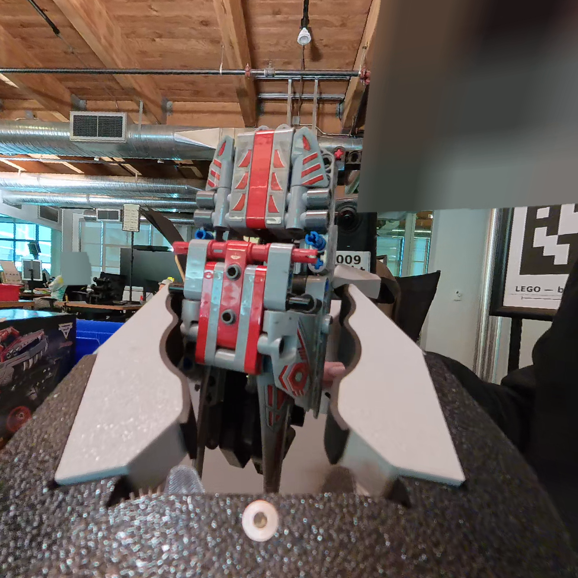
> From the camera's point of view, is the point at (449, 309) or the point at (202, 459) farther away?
the point at (449, 309)
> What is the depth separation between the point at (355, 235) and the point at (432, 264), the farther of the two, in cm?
379.8 cm
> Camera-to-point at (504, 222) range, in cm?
72.8 cm
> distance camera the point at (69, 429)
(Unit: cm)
6.2 cm
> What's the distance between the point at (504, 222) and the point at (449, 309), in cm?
361.9 cm
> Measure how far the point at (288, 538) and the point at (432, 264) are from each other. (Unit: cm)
444.9 cm
